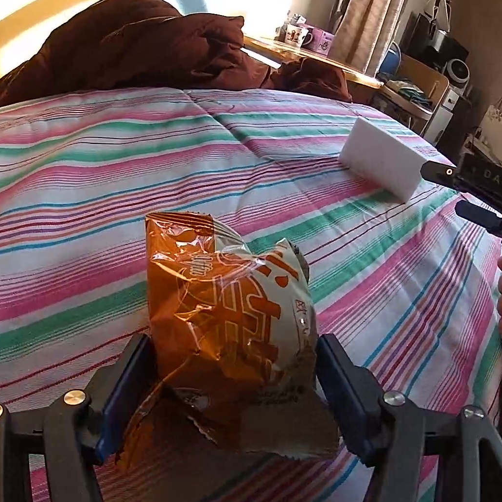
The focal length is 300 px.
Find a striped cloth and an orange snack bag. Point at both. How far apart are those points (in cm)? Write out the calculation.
Striped cloth: pixel (15, 259), depth ≈ 12.9 cm
Orange snack bag: pixel (231, 314), depth ≈ 9.2 cm
Gap in the image plane ≈ 11.6 cm
Depth gap = 12.9 - 9.2 = 3.7 cm
Straight-line distance = √(gap in the image plane² + depth gap²) = √(11.6² + 3.7²) = 12.2 cm
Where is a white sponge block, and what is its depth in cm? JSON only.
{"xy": [372, 154], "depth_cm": 28.4}
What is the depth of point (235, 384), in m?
0.085
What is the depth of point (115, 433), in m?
0.069
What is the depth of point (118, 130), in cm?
24.3
